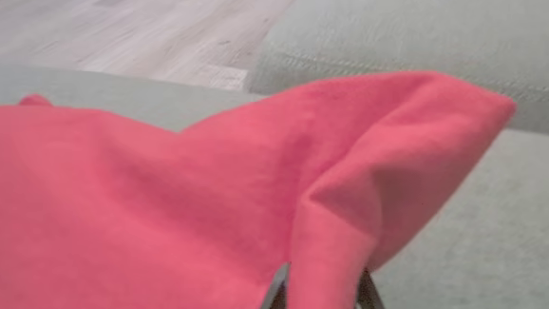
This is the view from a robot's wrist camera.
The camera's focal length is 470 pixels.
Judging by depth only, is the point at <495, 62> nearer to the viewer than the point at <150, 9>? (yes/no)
yes

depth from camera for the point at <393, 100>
I'd say 114 millimetres.

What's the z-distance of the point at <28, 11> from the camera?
I'd say 1697 millimetres.

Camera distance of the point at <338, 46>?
Roughly 468 millimetres.

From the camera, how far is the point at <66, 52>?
About 1402 millimetres from the camera.

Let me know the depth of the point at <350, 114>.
That's 119 millimetres.

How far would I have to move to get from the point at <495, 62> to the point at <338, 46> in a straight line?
Around 144 millimetres.

